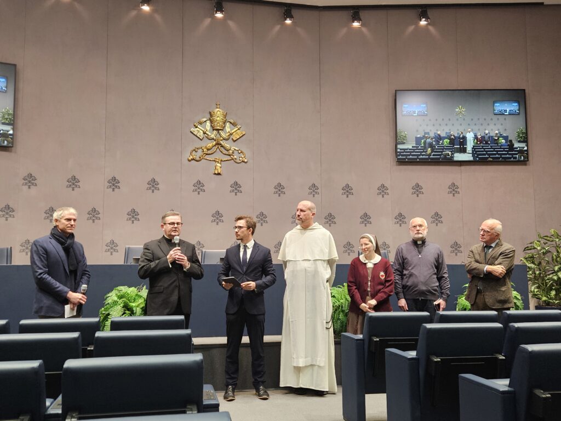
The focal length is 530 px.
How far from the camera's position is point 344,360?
423 cm

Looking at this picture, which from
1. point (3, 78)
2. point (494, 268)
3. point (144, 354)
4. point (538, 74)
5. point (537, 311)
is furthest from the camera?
point (538, 74)

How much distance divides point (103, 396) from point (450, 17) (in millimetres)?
9507

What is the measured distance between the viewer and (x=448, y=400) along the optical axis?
2979 millimetres

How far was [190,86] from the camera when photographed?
893cm

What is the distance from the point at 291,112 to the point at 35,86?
4113 millimetres

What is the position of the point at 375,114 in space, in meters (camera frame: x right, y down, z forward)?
(1.67, -1.68, 9.31)

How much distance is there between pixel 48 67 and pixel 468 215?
733 cm

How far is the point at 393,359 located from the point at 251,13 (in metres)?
7.43

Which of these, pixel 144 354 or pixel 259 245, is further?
pixel 259 245

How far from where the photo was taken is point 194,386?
173cm

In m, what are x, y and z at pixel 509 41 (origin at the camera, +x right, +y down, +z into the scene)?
(4.11, -3.02, 9.51)

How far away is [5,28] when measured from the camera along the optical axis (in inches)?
321

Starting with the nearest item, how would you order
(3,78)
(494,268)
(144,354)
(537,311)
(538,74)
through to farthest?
(144,354), (537,311), (494,268), (3,78), (538,74)

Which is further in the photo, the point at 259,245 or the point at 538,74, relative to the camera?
the point at 538,74

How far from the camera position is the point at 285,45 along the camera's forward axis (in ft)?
30.3

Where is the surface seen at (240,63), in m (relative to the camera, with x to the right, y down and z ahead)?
(-0.68, -2.51, 9.11)

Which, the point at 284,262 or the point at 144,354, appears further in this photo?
the point at 284,262

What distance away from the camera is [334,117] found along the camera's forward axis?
925 cm

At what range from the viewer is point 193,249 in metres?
4.89

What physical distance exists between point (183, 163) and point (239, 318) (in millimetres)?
4339

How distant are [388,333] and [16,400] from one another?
260 centimetres

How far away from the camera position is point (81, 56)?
8523 millimetres
